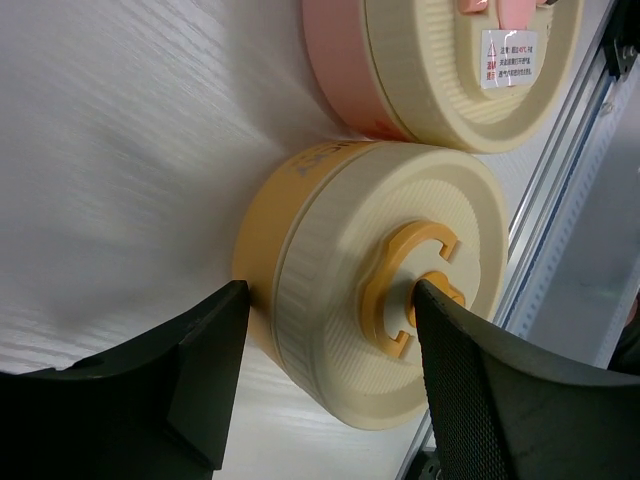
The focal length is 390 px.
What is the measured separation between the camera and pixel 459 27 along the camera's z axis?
0.133 meters

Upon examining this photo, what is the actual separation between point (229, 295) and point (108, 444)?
2.63 inches

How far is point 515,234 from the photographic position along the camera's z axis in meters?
0.346

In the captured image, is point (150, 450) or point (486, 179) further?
point (486, 179)

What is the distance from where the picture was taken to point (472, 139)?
0.151 metres

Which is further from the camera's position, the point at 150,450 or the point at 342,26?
the point at 342,26

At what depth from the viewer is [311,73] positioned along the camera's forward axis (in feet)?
0.564

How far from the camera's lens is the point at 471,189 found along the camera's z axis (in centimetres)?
16.0

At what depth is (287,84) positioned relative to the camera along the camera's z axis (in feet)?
0.543

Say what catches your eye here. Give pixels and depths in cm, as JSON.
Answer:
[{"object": "yellow lunch box", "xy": [331, 260], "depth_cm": 12.3}]

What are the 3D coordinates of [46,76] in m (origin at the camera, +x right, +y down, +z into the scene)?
(-0.082, -0.048, 0.114)

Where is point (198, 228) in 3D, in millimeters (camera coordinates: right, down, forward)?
(-50, -5, 155)

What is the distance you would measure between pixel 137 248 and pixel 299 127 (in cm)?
8.5

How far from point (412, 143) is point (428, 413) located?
25.6 cm

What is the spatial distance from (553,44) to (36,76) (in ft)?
0.667

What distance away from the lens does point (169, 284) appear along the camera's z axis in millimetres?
153

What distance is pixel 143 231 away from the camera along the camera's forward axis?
0.466ft

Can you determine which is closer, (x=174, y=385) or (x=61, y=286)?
(x=174, y=385)
